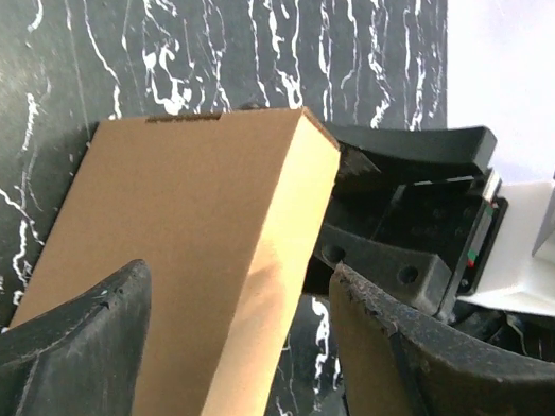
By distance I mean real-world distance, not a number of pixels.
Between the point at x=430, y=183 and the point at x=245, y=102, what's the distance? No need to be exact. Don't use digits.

Sixteen centimetres.

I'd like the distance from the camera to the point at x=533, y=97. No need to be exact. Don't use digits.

Sixty-seven centimetres.

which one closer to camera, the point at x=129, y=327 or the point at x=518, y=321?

The point at x=129, y=327.

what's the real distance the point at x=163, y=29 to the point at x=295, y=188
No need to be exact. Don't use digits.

Seventeen centimetres.

